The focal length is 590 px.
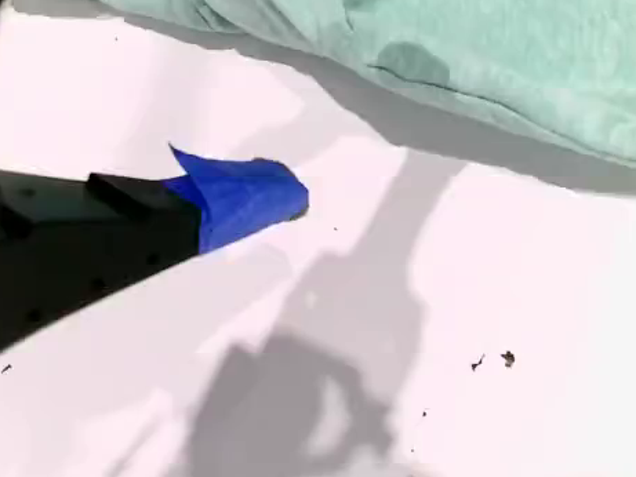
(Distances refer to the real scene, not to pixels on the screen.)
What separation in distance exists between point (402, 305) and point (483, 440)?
34 mm

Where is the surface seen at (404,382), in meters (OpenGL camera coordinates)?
(0.019, -0.035, -0.132)

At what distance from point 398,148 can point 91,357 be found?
10.8cm

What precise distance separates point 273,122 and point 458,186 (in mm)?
59

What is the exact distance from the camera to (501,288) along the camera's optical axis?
125mm

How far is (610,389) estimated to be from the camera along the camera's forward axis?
11.2cm

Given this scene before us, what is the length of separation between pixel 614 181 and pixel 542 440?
5.8 centimetres

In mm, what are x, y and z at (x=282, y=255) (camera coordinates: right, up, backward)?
(-9, -5, -154)

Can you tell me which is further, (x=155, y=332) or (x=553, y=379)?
(x=155, y=332)

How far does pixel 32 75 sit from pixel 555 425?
21.3 cm

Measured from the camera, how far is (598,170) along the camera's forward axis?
120 mm

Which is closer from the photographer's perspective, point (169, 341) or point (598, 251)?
point (598, 251)

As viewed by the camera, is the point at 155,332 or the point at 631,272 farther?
the point at 155,332

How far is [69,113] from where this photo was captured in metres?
0.21

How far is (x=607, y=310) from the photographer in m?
0.11

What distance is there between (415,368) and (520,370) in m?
0.02

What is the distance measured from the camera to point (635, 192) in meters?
0.12

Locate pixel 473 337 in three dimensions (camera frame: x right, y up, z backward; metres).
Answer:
(0.033, -0.023, -0.126)

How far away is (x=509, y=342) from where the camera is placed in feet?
0.40

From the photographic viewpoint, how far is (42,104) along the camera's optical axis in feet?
0.71

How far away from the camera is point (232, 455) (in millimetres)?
150
